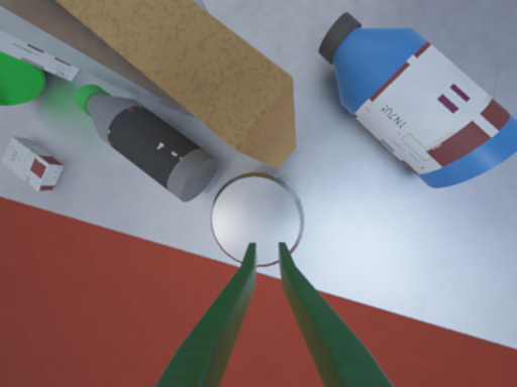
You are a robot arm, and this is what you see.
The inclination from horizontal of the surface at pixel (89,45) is 90 degrees.
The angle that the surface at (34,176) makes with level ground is 0 degrees.
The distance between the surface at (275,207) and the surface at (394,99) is 11.1 cm.
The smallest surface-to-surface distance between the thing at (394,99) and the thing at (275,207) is 7.6 cm.
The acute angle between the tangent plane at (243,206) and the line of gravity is 90 degrees.
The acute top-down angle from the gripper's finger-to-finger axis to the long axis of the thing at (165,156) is 37 degrees.
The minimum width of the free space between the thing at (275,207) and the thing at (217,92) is 0.7 cm.
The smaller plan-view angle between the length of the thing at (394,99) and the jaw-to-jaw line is 47 degrees.
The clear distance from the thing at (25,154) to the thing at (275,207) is 21.1 cm.
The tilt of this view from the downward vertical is 12 degrees.
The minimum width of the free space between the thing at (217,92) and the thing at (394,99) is 4.6 cm.
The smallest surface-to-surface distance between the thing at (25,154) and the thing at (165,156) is 8.6 cm.
